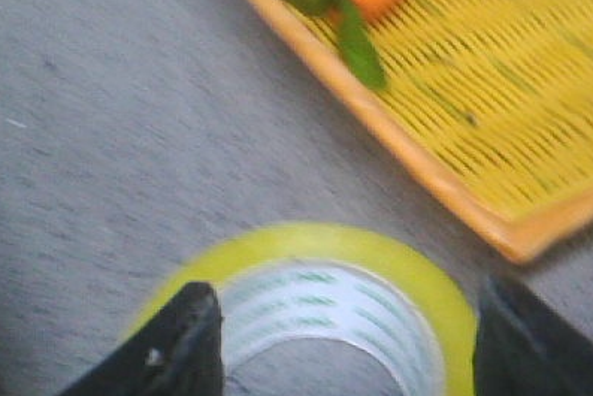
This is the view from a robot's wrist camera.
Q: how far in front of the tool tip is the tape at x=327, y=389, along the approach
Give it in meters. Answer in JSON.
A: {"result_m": 0.122}
